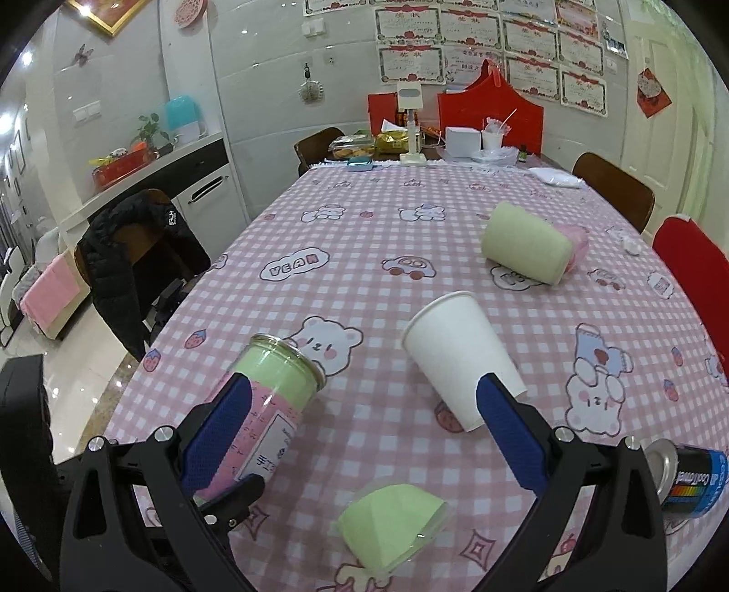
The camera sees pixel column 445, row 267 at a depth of 0.340 m.
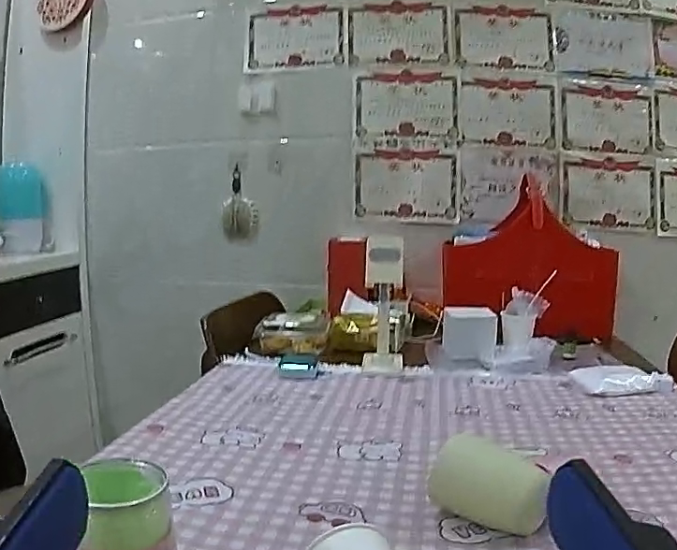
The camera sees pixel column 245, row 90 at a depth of 1.538 m.
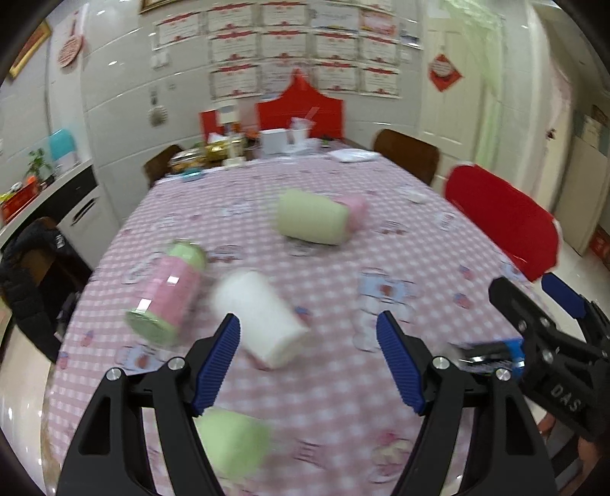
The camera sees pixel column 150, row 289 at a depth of 0.222 m.
